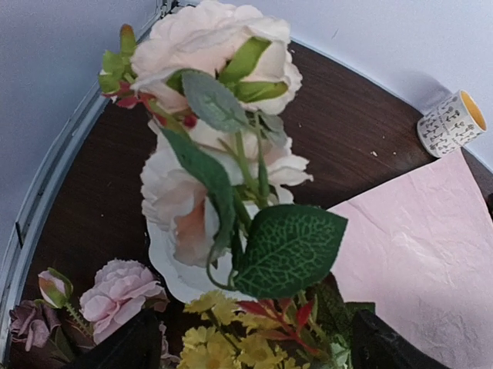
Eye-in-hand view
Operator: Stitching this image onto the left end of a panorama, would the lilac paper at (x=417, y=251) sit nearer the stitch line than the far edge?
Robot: yes
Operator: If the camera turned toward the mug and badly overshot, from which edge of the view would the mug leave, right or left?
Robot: left
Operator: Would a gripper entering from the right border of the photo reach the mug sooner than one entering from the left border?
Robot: yes
